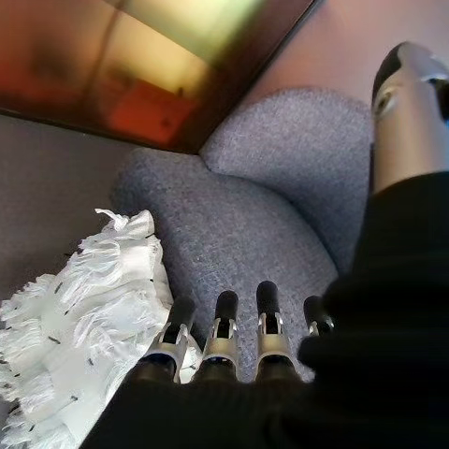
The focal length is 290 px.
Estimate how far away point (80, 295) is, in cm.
41.9
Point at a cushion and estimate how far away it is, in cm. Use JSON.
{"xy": [90, 318], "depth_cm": 40.6}
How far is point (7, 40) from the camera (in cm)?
73.0
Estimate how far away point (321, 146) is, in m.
0.851
